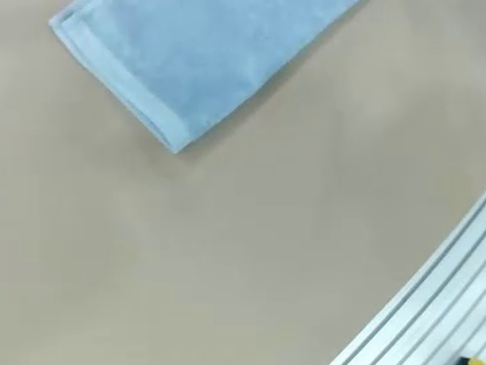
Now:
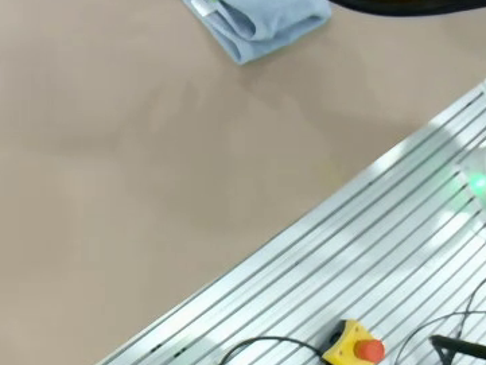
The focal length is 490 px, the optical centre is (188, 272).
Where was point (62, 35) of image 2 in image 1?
[28, 52]
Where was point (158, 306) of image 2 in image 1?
out of view
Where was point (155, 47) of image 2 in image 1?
[174, 44]
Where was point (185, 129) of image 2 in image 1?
[244, 166]
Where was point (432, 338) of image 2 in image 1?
out of view
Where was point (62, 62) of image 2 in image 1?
[36, 94]
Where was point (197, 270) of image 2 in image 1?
out of view
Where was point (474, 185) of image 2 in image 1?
out of view
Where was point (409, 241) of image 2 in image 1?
out of view
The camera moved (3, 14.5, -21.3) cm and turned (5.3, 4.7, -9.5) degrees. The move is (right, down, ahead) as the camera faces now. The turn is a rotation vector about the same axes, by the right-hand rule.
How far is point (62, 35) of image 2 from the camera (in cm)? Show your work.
Same point in image 1: (28, 52)
Lens distortion: too large to triangulate
Depth by eye ≈ 61.7 cm
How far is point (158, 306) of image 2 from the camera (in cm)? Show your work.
Same point in image 1: out of view, so can't triangulate
Depth by eye ≈ 64.8 cm
